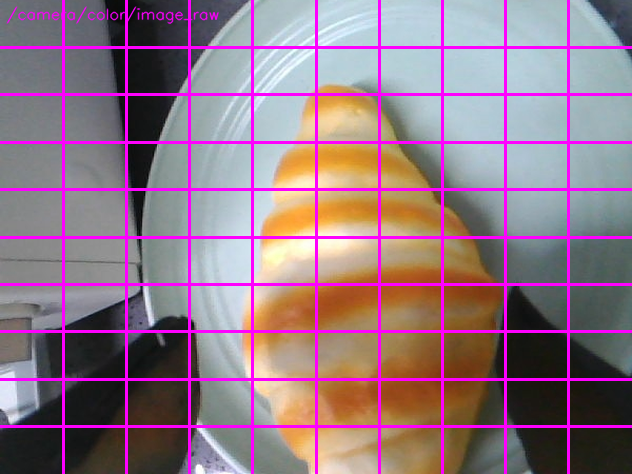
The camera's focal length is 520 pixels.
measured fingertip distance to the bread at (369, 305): 0.6 in
